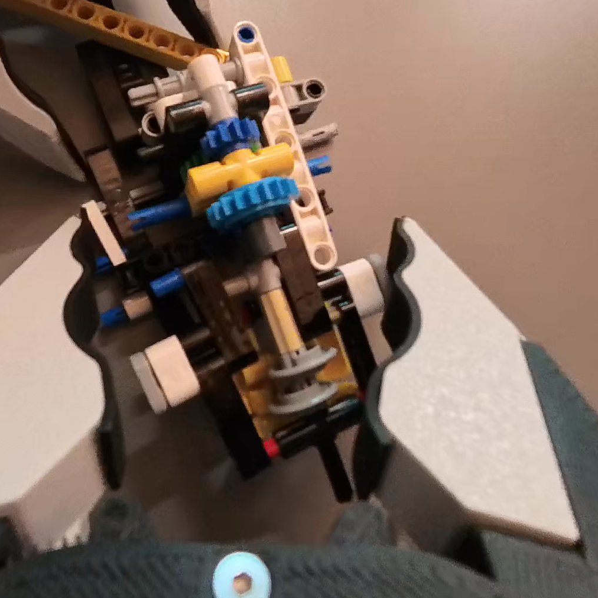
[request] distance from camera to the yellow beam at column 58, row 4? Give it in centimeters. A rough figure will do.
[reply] Its depth is about 13 centimeters.
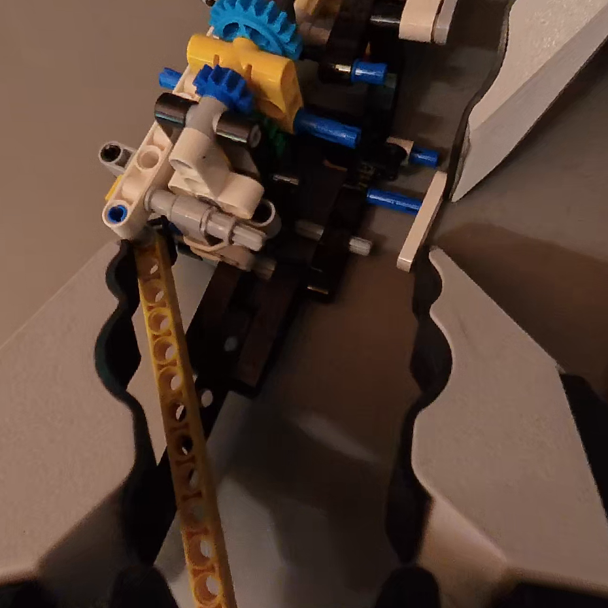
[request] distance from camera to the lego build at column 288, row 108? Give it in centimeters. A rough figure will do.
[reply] Its depth is about 12 centimeters.
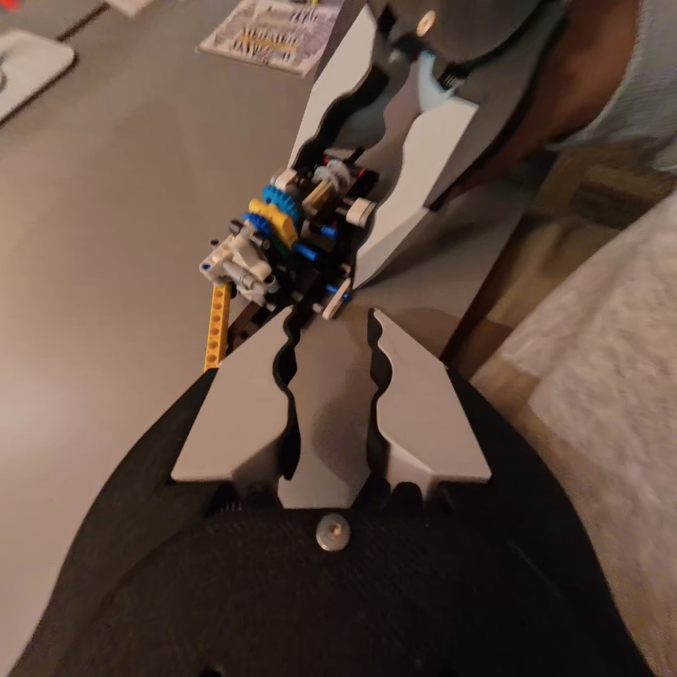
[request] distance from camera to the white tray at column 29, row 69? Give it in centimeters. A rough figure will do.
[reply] Its depth is about 34 centimeters.
